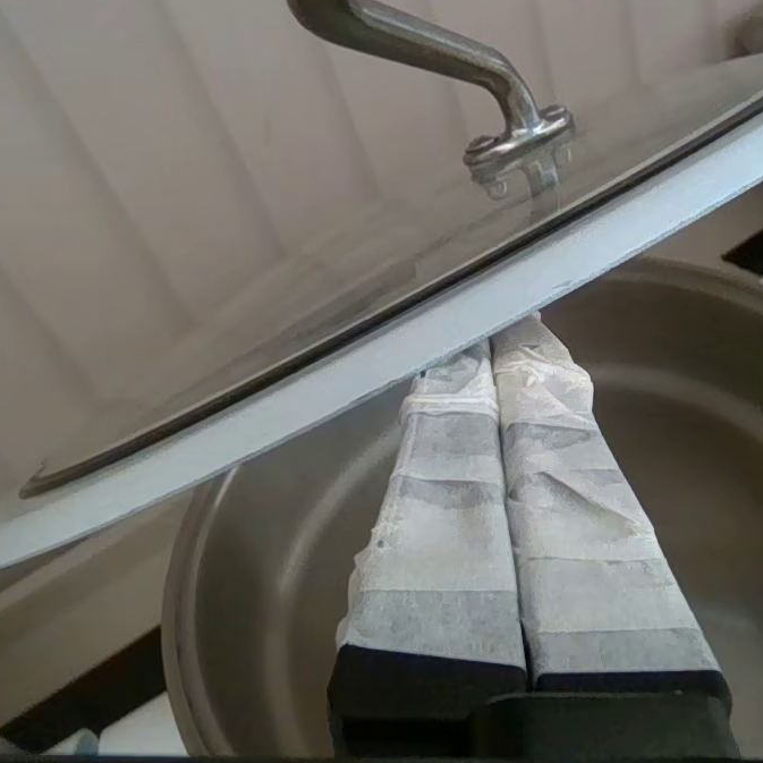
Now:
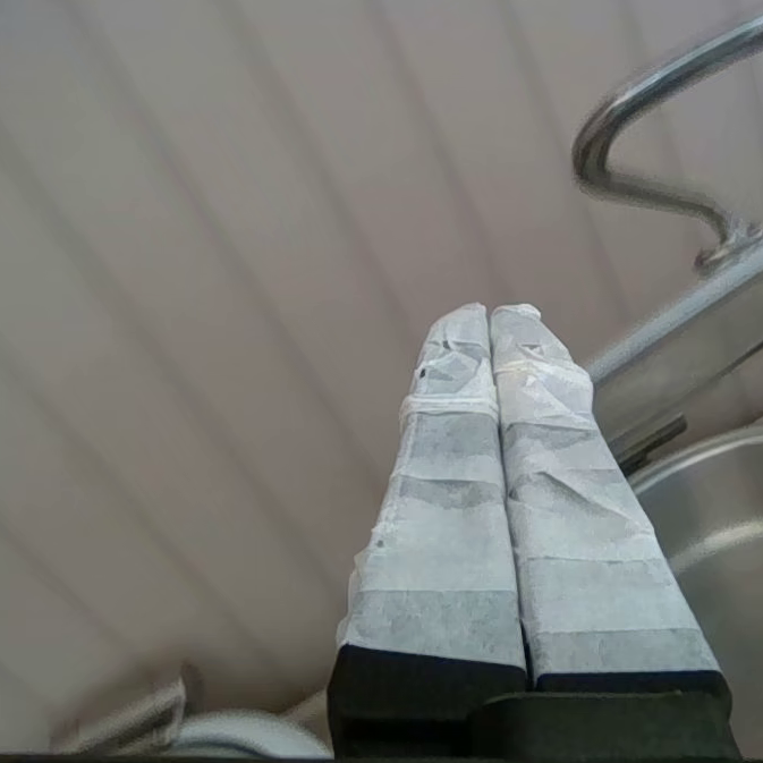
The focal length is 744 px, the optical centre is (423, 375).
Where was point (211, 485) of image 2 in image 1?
out of view
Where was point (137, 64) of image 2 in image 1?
out of view
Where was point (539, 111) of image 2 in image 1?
out of view
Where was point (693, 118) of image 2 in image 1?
out of view
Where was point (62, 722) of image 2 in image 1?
out of view
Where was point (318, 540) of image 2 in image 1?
out of view
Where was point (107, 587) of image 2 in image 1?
out of view
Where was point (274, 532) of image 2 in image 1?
out of view
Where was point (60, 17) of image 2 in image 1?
out of view
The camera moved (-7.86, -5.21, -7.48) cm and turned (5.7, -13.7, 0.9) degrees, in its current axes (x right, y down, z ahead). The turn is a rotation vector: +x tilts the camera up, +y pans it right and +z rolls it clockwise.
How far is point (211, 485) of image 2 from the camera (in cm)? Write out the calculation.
Same point in image 1: out of view, so can't triangulate
Depth ≈ 52.0 cm
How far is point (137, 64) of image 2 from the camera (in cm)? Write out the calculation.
Same point in image 1: out of view, so can't triangulate
Depth ≈ 39.8 cm
